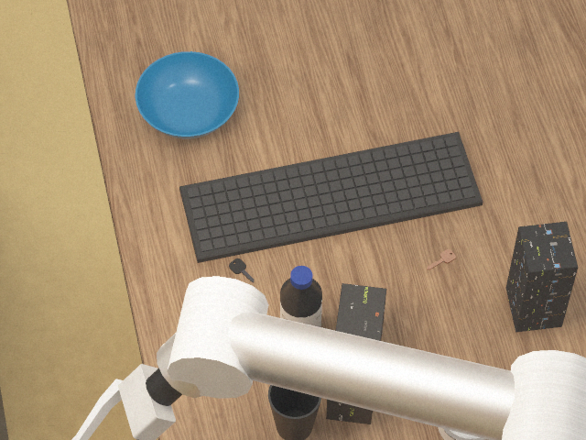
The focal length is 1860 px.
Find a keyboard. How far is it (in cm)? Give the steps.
Pixel: (329, 196)
Endpoints: (189, 224), (471, 168)
Size in pixels = √((471 − 189)² + (224 − 168)²) = 288 px
True size ≈ 43.2 cm
Distance = focal length × true size / size in pixels = 1860 × 43.2 / 288 = 279.0 cm
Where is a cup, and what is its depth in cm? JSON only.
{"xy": [293, 412], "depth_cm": 258.9}
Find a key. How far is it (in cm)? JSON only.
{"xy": [444, 258], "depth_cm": 272.3}
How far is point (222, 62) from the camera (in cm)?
285.1
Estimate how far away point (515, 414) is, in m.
1.962
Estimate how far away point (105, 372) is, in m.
3.477
